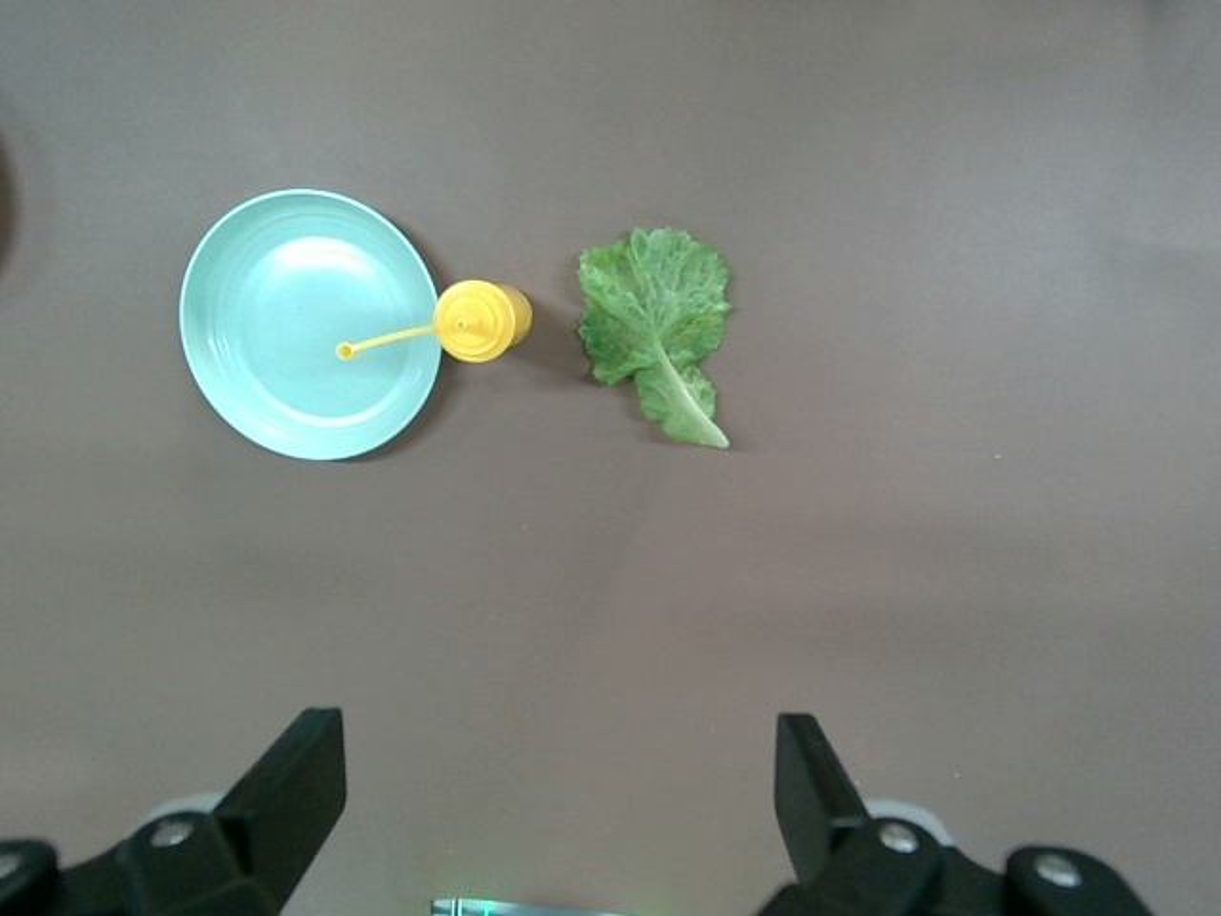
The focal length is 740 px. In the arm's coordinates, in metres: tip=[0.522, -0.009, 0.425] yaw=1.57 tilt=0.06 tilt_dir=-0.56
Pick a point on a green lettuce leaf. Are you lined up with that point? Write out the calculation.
Green lettuce leaf: pixel (655, 285)
Spot straight below the gripper: (613, 447)
Error right in the picture ≈ 0.033 m
Error up in the picture ≈ 0.123 m
Picture right, in the arm's axes = (cos(yaw), sin(yaw)) = (cos(1.57), sin(1.57)) = (0.001, 1.000)
Picture up, in the arm's axes = (-sin(yaw), cos(yaw)) = (-1.000, 0.001)
Move = error right * picture right + error up * picture up = 0.033 * (0.001, 1.000) + 0.123 * (-1.000, 0.001) = (-0.123, 0.033) m
Target = tip + move = (0.522, -0.009) + (-0.123, 0.033) = (0.399, 0.024) m
Length of the move = sqrt((-0.123)^2 + 0.033^2) = 0.127 m
Lined up (within 0.02 m)? 0.127 >= 0.02, so no
